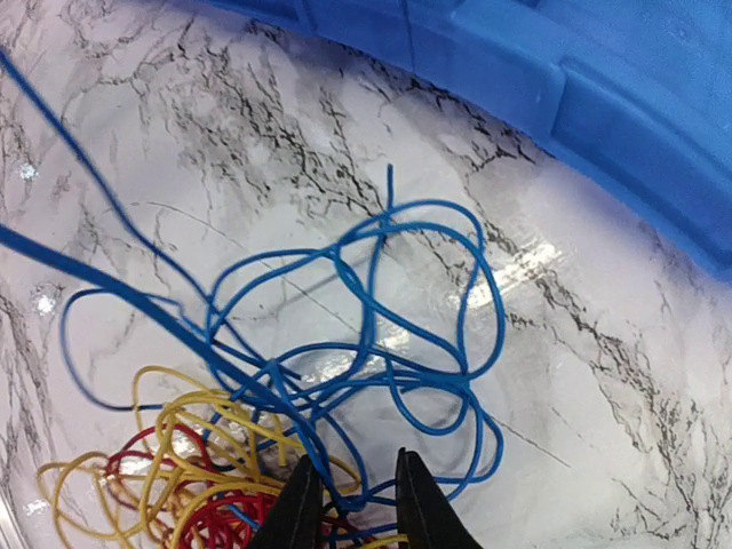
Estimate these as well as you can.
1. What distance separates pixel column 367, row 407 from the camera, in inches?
~4.7 in.
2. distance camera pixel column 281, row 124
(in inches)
~5.6 in.
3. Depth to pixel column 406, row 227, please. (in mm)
~127 mm.
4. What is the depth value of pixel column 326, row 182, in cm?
~13.5 cm.
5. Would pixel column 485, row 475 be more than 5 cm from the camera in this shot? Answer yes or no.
Yes.
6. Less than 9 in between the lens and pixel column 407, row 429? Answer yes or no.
Yes.
